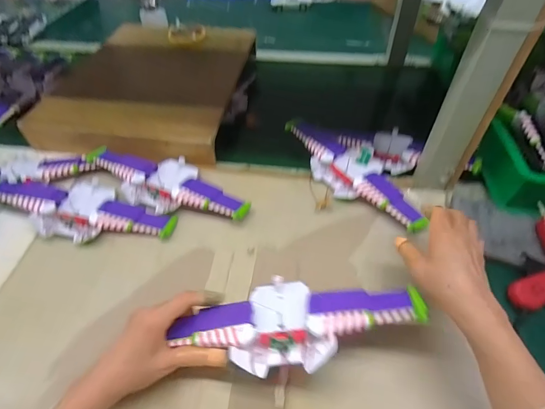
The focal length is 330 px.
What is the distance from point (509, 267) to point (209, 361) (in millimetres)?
411

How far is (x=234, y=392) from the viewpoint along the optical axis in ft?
1.19

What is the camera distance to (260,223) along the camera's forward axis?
0.51 metres

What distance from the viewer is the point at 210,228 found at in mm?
500

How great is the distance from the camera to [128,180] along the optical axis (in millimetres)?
534

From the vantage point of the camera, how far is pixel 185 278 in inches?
17.88

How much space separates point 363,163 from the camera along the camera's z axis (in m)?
0.56

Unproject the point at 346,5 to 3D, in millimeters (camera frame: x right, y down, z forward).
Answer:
(236, -637, 1065)

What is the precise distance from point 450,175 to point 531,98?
0.610ft

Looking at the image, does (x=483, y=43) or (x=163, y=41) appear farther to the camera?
(x=163, y=41)

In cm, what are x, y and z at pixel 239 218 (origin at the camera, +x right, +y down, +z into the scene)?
(-5.0, 2.1, 50.1)

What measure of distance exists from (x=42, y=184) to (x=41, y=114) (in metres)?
0.14

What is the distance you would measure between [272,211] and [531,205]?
15.04 inches

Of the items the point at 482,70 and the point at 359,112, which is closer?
the point at 482,70

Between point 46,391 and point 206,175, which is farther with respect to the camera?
point 206,175

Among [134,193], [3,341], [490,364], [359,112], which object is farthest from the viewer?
[359,112]

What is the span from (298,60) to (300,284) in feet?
2.17

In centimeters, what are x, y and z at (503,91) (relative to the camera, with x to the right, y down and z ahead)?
(28.3, -13.9, 40.9)

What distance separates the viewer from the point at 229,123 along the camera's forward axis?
693 mm

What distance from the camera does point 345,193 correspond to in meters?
0.54

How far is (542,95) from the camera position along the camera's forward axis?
0.52 m

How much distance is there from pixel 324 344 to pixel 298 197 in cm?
25.8

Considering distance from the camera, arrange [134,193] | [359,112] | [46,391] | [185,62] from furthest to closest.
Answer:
[359,112] > [185,62] > [134,193] > [46,391]
